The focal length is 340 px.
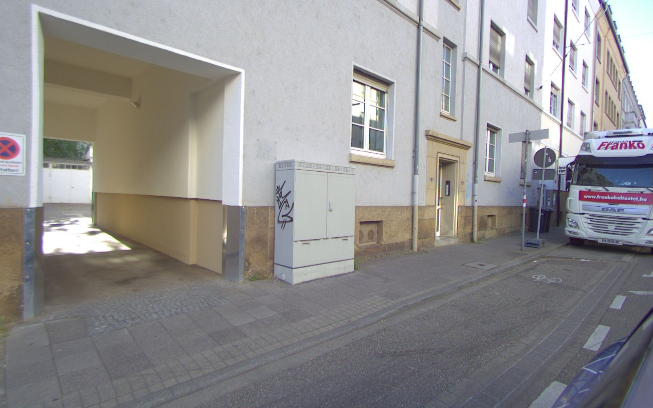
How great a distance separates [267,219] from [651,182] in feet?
36.0

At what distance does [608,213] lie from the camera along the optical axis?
1014 centimetres

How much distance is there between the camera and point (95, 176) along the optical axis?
1249 centimetres

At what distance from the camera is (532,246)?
9821 mm

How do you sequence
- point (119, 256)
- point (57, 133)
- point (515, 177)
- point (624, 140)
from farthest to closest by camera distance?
point (515, 177) > point (57, 133) > point (624, 140) > point (119, 256)

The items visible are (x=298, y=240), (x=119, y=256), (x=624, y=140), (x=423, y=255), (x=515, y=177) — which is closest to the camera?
(x=298, y=240)

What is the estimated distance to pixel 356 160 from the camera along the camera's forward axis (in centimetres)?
687

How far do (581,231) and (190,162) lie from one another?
1163 centimetres

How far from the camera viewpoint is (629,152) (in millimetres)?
9957

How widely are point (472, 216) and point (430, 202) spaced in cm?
260

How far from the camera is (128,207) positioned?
374 inches

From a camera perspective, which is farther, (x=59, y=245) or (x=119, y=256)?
(x=59, y=245)

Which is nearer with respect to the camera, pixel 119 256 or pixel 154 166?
pixel 119 256

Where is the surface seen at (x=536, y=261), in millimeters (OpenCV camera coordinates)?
(5059, 1399, 7977)

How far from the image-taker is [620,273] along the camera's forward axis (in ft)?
23.2

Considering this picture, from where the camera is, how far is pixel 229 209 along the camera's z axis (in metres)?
5.17

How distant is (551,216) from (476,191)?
6600 millimetres

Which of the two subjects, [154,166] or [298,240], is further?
[154,166]

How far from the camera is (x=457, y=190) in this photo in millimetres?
10031

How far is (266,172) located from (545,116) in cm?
1595

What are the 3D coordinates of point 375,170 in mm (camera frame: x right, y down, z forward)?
(1161, -621, 7324)

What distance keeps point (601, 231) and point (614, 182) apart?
145cm

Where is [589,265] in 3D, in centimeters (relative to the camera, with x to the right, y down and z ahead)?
(611, 143, 770)
